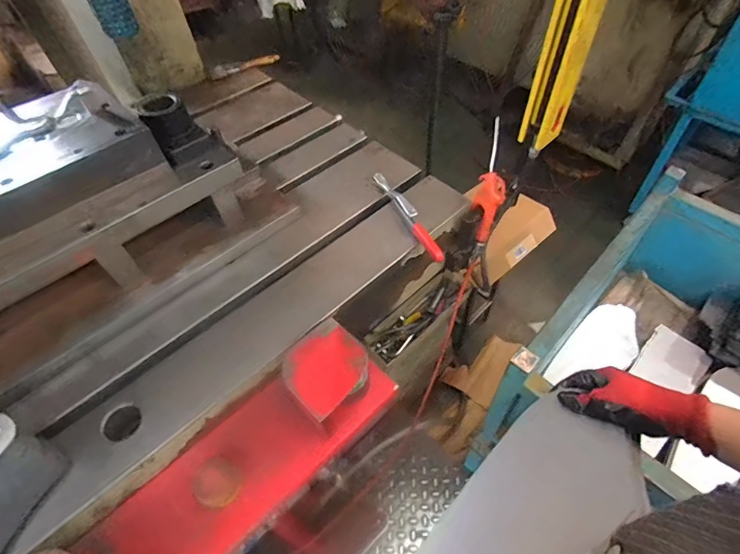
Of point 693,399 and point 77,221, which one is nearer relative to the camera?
point 693,399

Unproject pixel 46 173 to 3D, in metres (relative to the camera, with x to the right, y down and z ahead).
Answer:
(-0.438, -0.141, 0.600)

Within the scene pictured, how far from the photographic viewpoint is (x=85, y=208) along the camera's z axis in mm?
629

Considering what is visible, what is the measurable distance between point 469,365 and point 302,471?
1.295 meters

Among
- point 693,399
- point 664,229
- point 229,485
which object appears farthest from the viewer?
point 664,229

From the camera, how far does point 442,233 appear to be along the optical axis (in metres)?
0.904

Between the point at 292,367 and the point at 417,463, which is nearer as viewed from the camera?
the point at 292,367

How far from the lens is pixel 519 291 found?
1.851 meters

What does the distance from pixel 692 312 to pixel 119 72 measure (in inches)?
67.31

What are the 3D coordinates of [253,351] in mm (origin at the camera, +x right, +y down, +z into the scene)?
(-189, 123, 697)

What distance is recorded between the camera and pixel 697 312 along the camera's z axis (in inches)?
41.82

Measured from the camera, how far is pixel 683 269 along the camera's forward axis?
104.2 cm

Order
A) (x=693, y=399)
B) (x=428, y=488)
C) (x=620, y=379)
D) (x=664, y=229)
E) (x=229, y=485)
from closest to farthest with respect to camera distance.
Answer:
(x=693, y=399) < (x=620, y=379) < (x=229, y=485) < (x=664, y=229) < (x=428, y=488)

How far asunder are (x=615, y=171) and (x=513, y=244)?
1.435 metres

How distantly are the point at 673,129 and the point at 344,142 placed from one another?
183.5 centimetres

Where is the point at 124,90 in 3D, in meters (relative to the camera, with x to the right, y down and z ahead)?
(-0.696, -0.534, 1.245)

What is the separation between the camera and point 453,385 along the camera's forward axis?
5.719 feet

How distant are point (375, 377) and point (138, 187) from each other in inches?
18.65

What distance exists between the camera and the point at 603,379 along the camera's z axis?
1.569 ft

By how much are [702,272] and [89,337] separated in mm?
1337

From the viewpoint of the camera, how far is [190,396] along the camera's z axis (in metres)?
0.652

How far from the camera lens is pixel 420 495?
126.7 centimetres

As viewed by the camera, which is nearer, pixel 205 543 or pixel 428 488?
pixel 205 543
